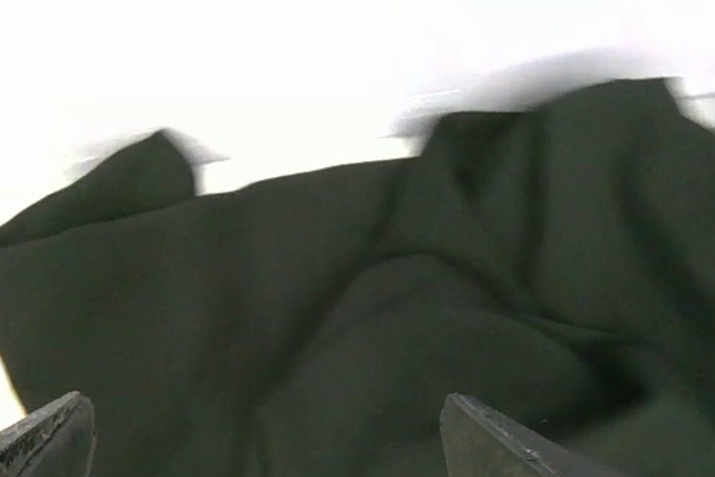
Input: In 3D, how far are the fingertips from the black cloth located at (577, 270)?
Output: Approx. 20.6 cm
